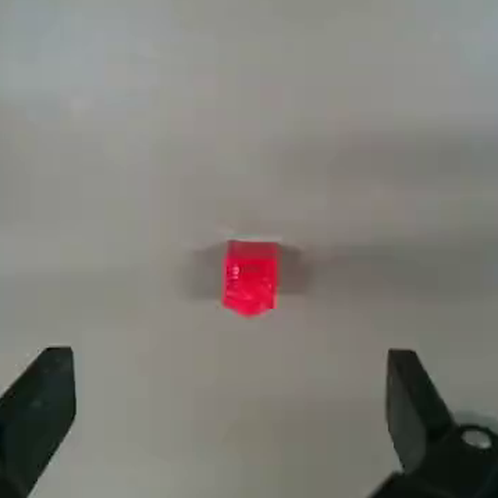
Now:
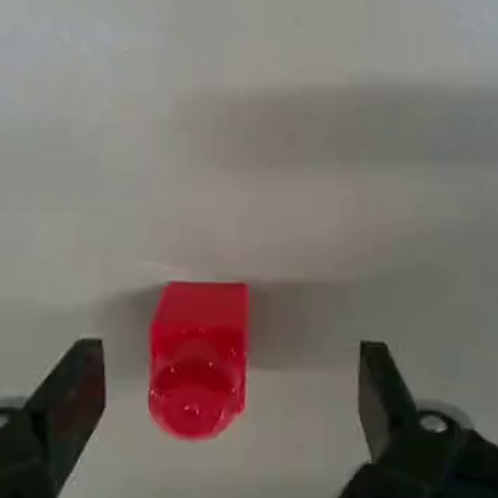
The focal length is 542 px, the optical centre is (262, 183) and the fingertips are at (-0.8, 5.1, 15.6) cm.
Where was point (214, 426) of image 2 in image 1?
[264, 307]
